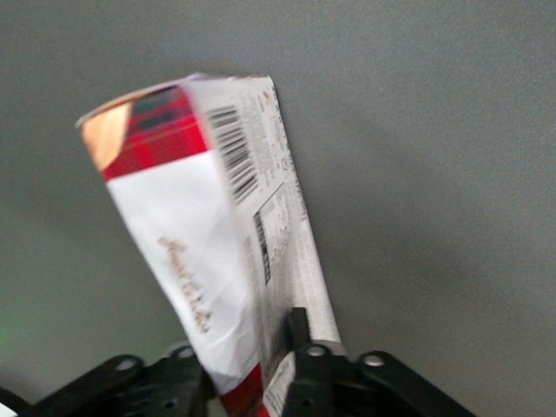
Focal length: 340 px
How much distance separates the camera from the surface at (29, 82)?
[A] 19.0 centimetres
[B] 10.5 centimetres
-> [A] 19.0 centimetres
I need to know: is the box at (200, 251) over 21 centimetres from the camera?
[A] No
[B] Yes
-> [A] No
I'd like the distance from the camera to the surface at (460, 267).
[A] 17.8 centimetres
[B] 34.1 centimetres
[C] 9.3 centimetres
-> [A] 17.8 centimetres
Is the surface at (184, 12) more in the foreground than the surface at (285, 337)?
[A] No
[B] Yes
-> [A] No
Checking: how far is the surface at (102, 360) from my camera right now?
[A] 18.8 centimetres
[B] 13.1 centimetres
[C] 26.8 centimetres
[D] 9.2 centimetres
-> [C] 26.8 centimetres
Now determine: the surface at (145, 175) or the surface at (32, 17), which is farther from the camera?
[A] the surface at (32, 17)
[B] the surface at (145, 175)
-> [A] the surface at (32, 17)
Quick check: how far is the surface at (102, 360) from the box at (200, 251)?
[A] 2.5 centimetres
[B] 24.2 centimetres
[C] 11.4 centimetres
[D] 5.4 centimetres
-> [B] 24.2 centimetres
